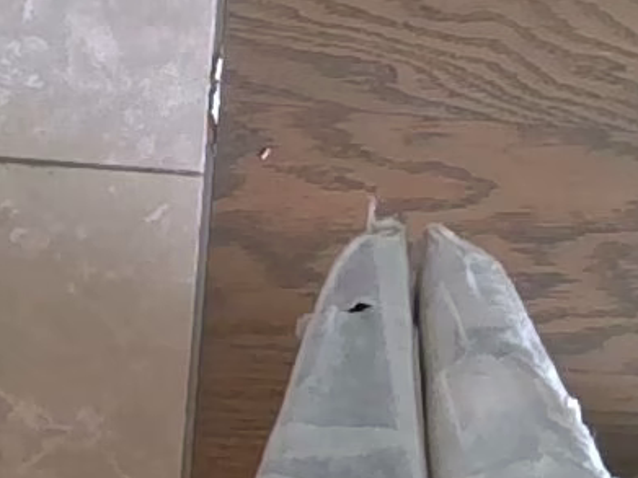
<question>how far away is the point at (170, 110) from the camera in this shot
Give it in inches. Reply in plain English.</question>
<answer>The distance between the lens and the point at (170, 110) is 22.5 in.</answer>
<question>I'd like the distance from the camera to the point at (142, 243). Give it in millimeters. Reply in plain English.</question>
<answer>The point at (142, 243) is at a depth of 569 mm.</answer>
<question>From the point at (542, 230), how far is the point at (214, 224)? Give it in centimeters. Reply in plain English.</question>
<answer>The segment joining the point at (542, 230) and the point at (214, 224) has a length of 17.8 cm.</answer>
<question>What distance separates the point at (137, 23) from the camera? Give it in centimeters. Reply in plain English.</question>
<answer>The point at (137, 23) has a depth from the camera of 57.4 cm.</answer>
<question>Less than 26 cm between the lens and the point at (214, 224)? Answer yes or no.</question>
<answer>no</answer>
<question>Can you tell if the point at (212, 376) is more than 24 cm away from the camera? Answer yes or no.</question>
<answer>yes</answer>
